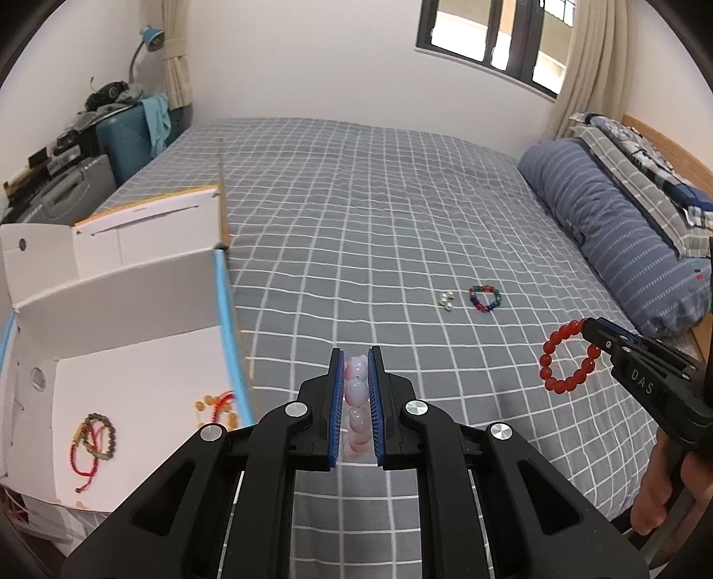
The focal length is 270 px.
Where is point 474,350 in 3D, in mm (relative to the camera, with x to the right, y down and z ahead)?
(164, 79, 342)

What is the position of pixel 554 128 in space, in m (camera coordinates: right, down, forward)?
(0.911, -0.744, 0.824)

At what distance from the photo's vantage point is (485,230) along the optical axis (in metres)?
0.61

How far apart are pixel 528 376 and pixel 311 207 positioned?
0.52 metres

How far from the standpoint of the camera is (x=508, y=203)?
768mm

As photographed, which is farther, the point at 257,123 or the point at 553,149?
the point at 257,123

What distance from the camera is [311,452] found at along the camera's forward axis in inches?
2.50

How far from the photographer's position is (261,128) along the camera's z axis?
0.89m

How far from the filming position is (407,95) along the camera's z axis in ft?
2.96

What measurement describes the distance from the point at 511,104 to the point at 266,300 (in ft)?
4.22

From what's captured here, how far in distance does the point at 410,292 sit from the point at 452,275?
100 mm

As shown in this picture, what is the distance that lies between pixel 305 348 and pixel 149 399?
207 mm

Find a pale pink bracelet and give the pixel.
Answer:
[358,392]

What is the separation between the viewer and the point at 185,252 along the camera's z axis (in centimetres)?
23.9

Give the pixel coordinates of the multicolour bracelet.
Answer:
[485,299]

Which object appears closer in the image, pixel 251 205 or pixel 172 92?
pixel 251 205

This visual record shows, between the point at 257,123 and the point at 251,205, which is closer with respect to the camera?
the point at 251,205

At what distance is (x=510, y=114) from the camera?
892mm

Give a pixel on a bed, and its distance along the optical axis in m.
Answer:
(379,200), 0.638 m

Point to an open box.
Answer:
(134, 356)

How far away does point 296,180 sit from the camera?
2.220ft
